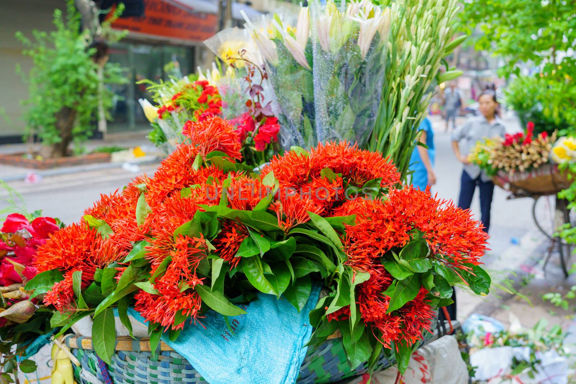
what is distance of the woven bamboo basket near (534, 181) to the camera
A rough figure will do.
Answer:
The depth is 466 centimetres.
